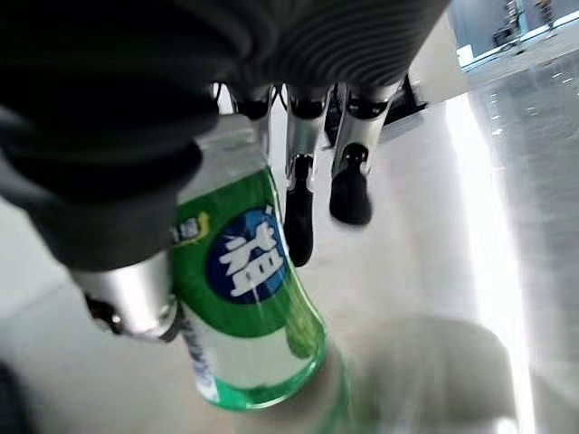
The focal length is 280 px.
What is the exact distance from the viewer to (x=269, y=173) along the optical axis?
0.094 m

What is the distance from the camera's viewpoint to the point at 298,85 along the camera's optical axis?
3.35 inches

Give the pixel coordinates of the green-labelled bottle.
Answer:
(244, 299)

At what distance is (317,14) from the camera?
6.3cm

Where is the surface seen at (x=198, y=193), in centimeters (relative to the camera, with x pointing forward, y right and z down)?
(8.4, -2.3, -1.1)

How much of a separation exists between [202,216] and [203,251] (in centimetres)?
1.1

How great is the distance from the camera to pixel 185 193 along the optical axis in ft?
0.272

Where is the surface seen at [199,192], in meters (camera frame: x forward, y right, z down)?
(0.084, -0.022, -0.011)

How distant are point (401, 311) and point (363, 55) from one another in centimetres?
16.9

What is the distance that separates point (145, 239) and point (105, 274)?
1.3cm

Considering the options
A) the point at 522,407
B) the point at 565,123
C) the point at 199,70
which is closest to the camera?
the point at 199,70

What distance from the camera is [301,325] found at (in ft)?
0.338

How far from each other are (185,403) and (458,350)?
0.164 metres

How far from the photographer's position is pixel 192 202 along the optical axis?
8.3 centimetres

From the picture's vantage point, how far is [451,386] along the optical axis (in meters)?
0.146

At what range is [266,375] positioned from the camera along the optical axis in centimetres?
9.9

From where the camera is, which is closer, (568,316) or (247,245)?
(247,245)

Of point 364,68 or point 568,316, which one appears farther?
point 568,316
